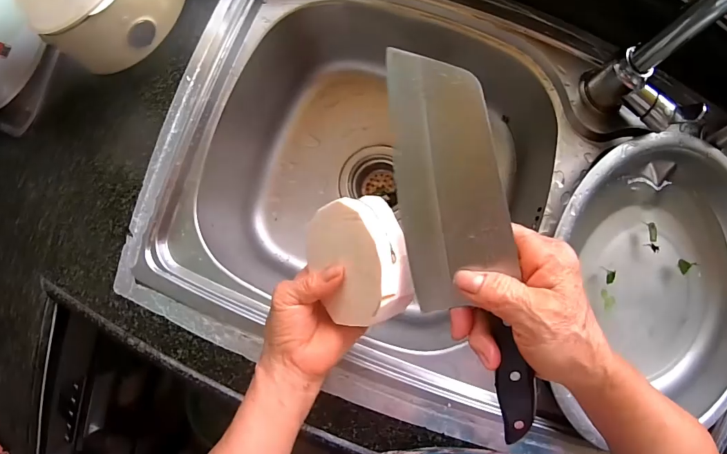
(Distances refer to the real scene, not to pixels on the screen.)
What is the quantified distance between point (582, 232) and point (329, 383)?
1.045 feet

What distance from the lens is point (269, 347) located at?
0.31 meters

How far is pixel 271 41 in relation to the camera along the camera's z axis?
0.45 meters

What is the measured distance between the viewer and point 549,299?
0.21 m

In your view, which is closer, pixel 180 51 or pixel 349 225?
pixel 349 225

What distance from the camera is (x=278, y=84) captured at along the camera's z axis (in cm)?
52.0

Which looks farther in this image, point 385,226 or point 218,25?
point 218,25

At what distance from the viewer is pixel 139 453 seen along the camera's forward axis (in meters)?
0.91

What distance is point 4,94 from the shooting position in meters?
0.44

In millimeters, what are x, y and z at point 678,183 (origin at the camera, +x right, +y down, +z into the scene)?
(386, -53, 411)

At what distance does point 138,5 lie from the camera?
366 mm

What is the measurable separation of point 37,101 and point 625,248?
791mm

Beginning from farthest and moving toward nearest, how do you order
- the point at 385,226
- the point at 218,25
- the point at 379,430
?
the point at 218,25
the point at 379,430
the point at 385,226

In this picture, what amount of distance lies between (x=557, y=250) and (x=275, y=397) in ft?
0.75

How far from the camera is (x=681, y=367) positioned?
40.3cm

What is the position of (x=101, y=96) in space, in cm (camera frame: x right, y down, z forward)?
(-32.0, -16.4, 43.3)

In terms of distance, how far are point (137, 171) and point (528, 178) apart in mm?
488

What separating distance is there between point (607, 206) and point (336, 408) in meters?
0.37

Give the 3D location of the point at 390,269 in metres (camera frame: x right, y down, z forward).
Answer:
(0.017, 0.027, 0.267)

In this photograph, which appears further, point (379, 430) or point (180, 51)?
point (180, 51)

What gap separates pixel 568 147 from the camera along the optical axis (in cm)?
40.1

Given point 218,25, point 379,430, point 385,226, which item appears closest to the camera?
point 385,226

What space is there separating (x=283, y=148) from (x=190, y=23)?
8.86 inches
